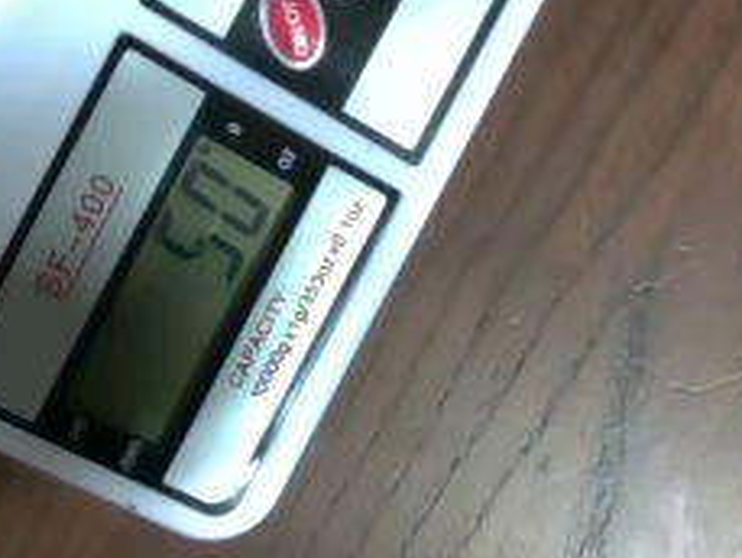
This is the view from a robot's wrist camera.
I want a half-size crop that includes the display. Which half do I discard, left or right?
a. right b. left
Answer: a
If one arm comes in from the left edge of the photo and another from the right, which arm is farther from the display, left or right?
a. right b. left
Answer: a
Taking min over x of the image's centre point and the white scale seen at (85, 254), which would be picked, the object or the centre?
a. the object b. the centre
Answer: a
